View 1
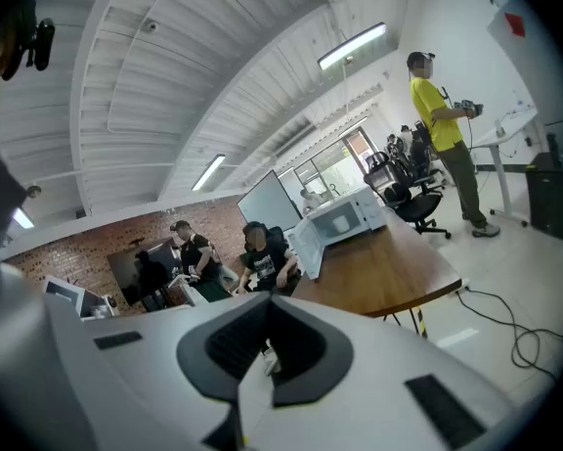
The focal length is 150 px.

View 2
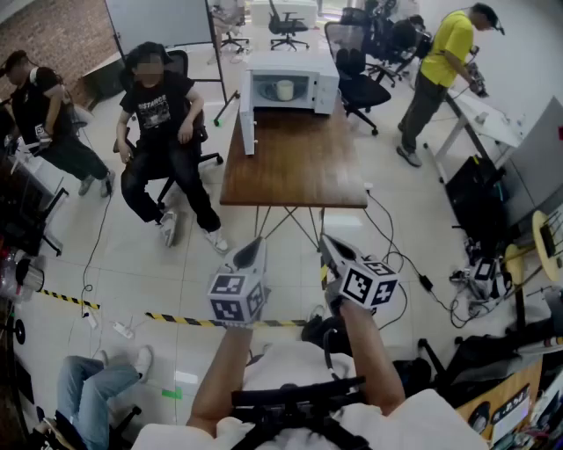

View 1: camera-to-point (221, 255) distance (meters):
3.64
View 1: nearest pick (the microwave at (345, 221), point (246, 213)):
microwave at (345, 221)
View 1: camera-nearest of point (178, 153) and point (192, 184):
point (178, 153)
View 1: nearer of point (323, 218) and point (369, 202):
point (369, 202)
